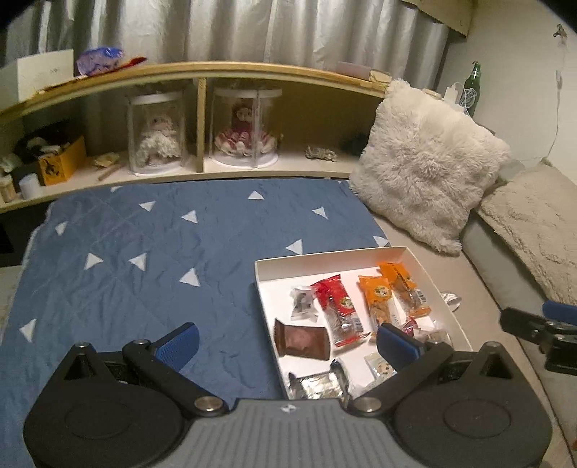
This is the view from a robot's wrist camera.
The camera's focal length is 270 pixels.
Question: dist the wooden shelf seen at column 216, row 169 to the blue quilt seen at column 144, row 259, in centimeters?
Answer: 33.4 centimeters

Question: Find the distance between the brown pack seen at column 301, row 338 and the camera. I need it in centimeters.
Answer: 39.1 centimeters

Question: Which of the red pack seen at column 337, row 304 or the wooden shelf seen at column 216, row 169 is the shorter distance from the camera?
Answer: the red pack

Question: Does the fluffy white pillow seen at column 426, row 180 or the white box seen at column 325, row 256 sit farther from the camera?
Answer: the fluffy white pillow

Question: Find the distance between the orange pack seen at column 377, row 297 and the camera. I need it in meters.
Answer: 0.447 meters

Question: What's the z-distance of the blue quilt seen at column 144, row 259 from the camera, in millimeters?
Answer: 443 millimeters

